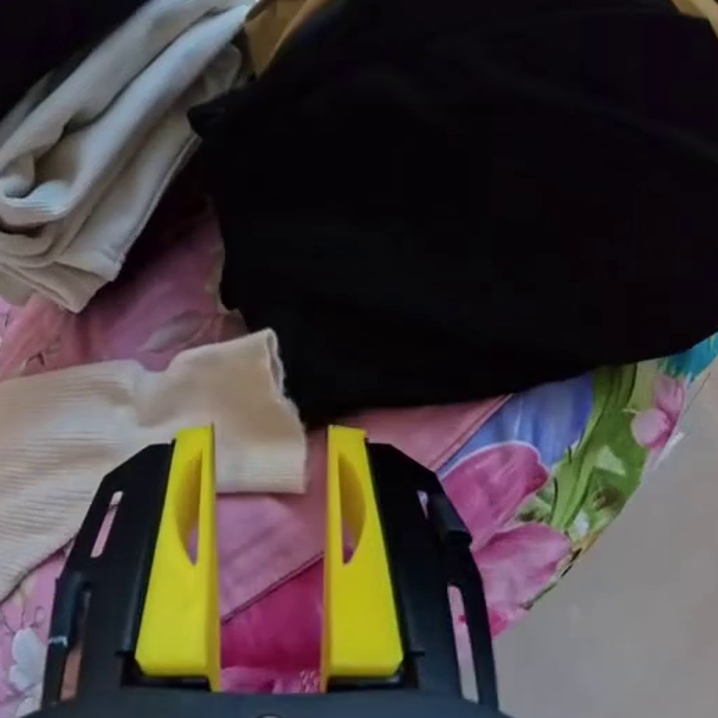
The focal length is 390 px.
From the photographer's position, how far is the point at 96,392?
27.8 centimetres

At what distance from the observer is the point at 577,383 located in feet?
0.71

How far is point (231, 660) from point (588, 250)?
0.978 ft

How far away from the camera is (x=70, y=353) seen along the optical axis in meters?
0.33

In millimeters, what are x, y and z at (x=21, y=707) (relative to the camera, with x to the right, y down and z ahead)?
(-274, 289, 153)

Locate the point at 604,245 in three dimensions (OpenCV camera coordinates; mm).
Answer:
(131, -63, 186)

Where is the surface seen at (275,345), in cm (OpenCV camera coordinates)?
(-4.4, -0.8, 20.8)

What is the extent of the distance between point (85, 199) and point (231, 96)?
0.14 metres

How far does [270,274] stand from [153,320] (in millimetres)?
161

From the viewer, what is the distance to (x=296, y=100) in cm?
18.5

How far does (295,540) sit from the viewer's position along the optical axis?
0.647 feet

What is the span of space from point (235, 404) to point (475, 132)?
199 millimetres

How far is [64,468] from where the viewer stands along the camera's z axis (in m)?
0.25

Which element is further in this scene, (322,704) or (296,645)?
(296,645)

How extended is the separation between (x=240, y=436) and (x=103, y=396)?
0.490 ft

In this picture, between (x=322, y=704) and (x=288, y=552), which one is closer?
(x=322, y=704)

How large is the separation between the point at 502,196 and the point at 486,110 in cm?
4.5

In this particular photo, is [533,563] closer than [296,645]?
No

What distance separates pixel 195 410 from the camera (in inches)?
9.25

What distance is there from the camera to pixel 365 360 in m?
0.21

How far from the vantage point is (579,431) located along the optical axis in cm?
21.7
